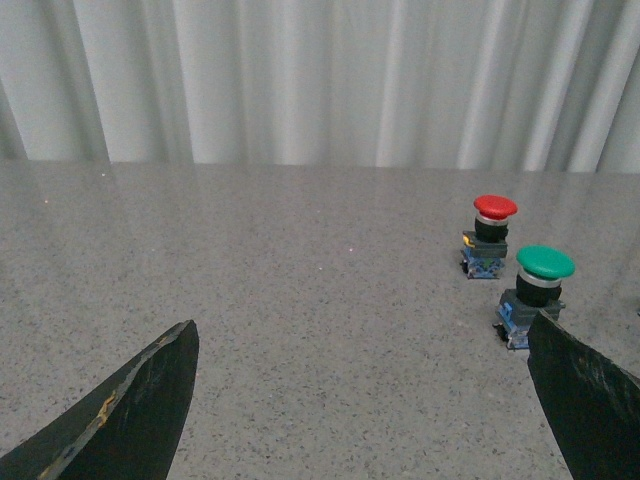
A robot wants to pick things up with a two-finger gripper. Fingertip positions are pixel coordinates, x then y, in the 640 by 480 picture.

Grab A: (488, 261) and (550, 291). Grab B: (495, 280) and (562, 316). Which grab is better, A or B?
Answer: B

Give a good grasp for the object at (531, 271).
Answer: [[493, 279], [578, 305]]

